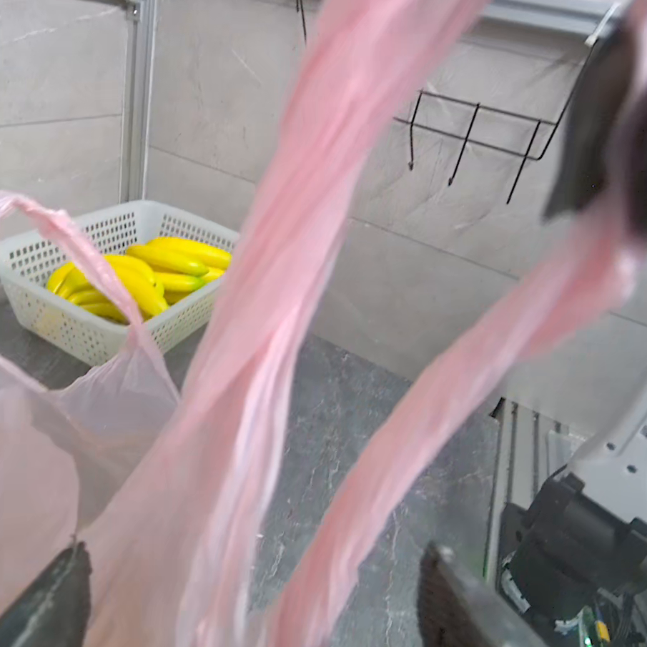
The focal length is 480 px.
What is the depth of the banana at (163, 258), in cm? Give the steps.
Physical size ≈ 12.6 cm
Opposite edges: (126, 251), (207, 268)
Size in the image = √((207 - 126)² + (268 - 251)²) = 83 px
Distance from the camera = focal length × physical size / size in the image = 480 × 12.6 / 83 = 72.9 cm
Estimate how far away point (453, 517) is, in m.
0.532
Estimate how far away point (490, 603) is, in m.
0.072
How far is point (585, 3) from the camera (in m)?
0.528
